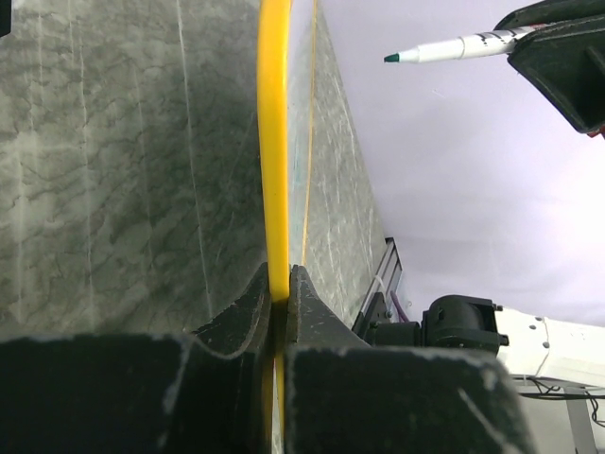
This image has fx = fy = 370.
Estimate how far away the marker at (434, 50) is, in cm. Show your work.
Actual size: about 6.2 cm
Opposite edges: (383, 58), (519, 39)
Size in the image = sqrt((519 - 383)^2 + (58 - 39)^2) = 137 px
Distance = focal length * actual size / size in the image = 370 * 6.2 / 137 = 16.7 cm
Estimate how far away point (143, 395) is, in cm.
3.1
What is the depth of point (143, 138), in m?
0.211
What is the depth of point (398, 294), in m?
0.686
